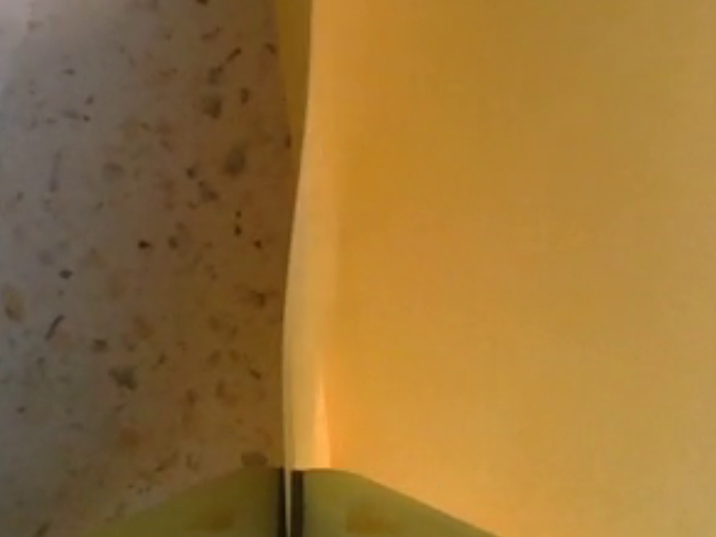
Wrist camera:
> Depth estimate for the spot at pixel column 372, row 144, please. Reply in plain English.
Looks like 4.0 inches.
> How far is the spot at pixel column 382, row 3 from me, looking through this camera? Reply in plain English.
That's 3.8 inches.
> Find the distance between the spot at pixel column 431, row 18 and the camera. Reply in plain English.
3.8 inches or so.
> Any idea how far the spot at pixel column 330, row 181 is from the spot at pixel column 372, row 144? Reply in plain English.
It's about 0.2 inches.
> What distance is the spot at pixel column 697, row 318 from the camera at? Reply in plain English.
4.3 inches.
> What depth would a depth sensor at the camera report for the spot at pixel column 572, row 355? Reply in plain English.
Estimated at 4.3 inches.
